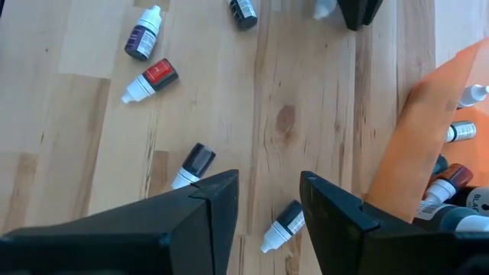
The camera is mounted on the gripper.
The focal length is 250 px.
(1) Which side of centre, left or right, is the only one the bottle @ (141, 40) is present in?
Solution: Left
(2) Scanning the photo from the right edge inward, does the cap @ (474, 224) show up later than the bottle @ (141, 40)?
Solution: No
